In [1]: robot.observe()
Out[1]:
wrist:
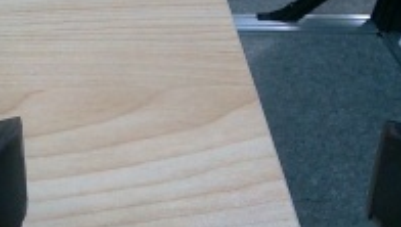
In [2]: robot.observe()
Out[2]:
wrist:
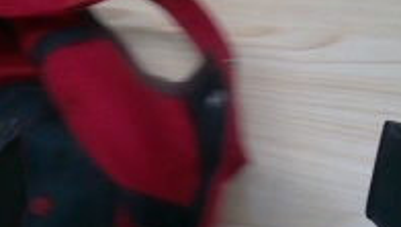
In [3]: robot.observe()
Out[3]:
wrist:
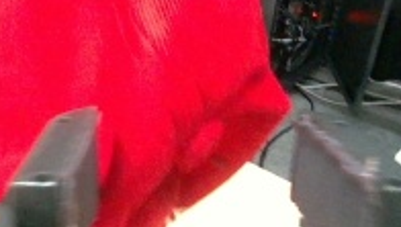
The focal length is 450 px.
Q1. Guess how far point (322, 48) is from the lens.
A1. roughly 2.16 metres

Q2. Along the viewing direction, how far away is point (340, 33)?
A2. roughly 2.03 metres

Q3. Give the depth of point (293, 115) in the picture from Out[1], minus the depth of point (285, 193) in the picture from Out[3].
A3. 0.51 metres

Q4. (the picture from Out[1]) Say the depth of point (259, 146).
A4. roughly 0.17 metres

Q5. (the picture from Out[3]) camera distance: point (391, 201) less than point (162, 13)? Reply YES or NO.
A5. YES

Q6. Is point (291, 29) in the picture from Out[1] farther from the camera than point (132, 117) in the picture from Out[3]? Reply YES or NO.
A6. YES

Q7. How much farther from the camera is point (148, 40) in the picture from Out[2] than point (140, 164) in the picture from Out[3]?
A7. 0.14 metres

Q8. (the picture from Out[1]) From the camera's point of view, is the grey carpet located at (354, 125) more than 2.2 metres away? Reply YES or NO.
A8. NO

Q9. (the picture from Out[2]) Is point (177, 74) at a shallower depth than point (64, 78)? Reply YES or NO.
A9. NO

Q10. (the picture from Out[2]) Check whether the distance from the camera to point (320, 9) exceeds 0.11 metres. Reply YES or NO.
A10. YES

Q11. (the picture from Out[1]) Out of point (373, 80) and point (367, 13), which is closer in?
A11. point (373, 80)

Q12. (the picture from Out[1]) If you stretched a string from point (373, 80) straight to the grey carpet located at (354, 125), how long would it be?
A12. roughly 0.19 metres

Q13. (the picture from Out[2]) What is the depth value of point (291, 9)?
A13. roughly 0.25 metres

